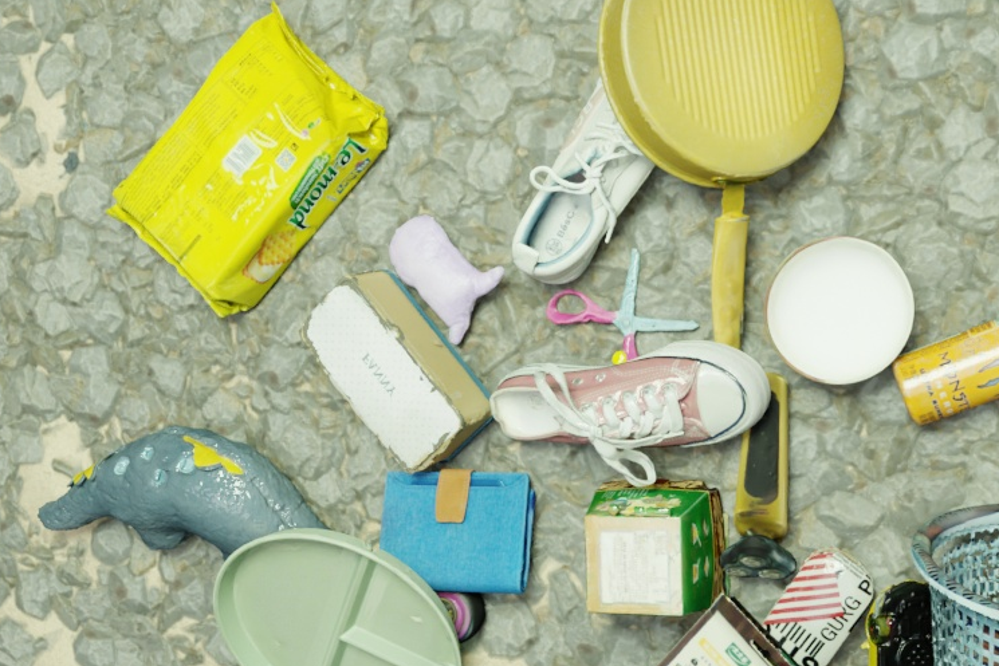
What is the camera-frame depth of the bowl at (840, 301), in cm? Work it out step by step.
Opposite edges: (765, 311), (914, 311)
Actual size parallel to the image plane ≈ 11.7 cm
Size in the image = 914 - 765 = 149 px
Focal length ≈ 1230 px
Depth = focal length * actual size / size in the image = 1230 * 11.7 / 149 = 96.6 cm
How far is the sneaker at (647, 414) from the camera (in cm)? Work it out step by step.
Opposite edges: (504, 434), (771, 391)
Actual size parallel to the image plane ≈ 21.5 cm
Size in the image = sqrt((771 - 504)^2 + (434 - 391)^2) = 270 px
Depth = focal length * actual size / size in the image = 1230 * 21.5 / 270 = 97.9 cm
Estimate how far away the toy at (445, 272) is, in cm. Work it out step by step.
Opposite edges: (397, 228), (487, 293)
Actual size parallel to the image plane ≈ 9.6 cm
Size in the image = sqrt((487 - 397)^2 + (293 - 228)^2) = 111 px
Depth = focal length * actual size / size in the image = 1230 * 9.6 / 111 = 106.4 cm
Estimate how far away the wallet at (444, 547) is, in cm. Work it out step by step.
Opposite edges: (380, 532), (532, 532)
Actual size parallel to the image plane ≈ 13.1 cm
Size in the image = 532 - 380 = 152 px
Depth = focal length * actual size / size in the image = 1230 * 13.1 / 152 = 106.0 cm
